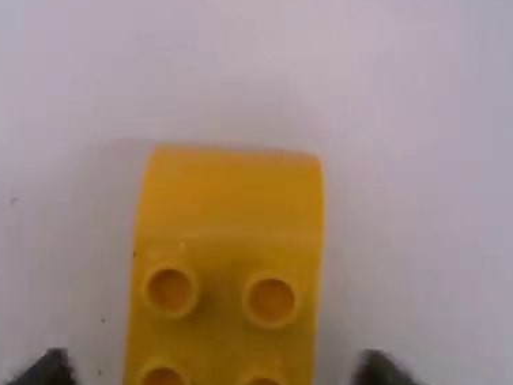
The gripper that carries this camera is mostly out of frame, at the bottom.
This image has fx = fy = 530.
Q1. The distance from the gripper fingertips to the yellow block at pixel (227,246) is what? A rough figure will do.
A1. 3 cm.

